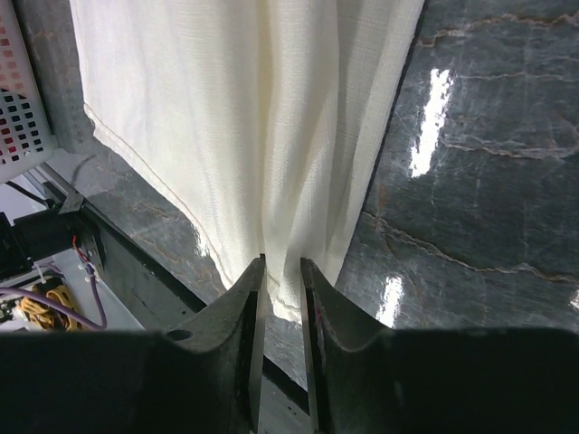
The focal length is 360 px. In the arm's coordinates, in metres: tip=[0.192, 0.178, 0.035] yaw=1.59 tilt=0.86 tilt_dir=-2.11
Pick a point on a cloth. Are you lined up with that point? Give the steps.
Cloth: pixel (246, 106)
Spot straight below the gripper: (308, 252)
Gap right in the image ~ -0.045 m
Gap up in the image ~ 0.058 m
Image right, in the arm's axes = (cos(yaw), sin(yaw)) = (cos(1.59), sin(1.59)) = (-0.019, 1.000)
Image up, in the arm's axes = (-sin(yaw), cos(yaw)) = (-1.000, -0.019)
Move = gap right * image right + gap up * image up = -0.045 * (-0.019, 1.000) + 0.058 * (-1.000, -0.019) = (-0.057, -0.046) m
Target = tip + move = (0.192, 0.178) + (-0.057, -0.046) = (0.135, 0.132) m
Length of the move = sqrt((-0.057)**2 + (-0.046)**2) = 0.073 m
Lined up (within 0.02 m)? 0.073 >= 0.02, so no
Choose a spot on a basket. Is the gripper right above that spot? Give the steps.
Basket: pixel (27, 140)
Spot straight below the gripper: (308, 252)
Gap right in the image ~ -0.398 m
Gap up in the image ~ -0.009 m, ignoring height (the point only appears above the landing spot because of the viewpoint)
Image right, in the arm's axes = (cos(yaw), sin(yaw)) = (cos(1.59), sin(1.59)) = (-0.019, 1.000)
Image up, in the arm's axes = (-sin(yaw), cos(yaw)) = (-1.000, -0.019)
Move = gap right * image right + gap up * image up = -0.398 * (-0.019, 1.000) + (-0.009) * (-1.000, -0.019) = (0.017, -0.398) m
Target = tip + move = (0.192, 0.178) + (0.017, -0.398) = (0.209, -0.220) m
Length of the move = sqrt(0.017**2 + (-0.398)**2) = 0.398 m
Lined up (within 0.02 m)? 0.398 >= 0.02, so no
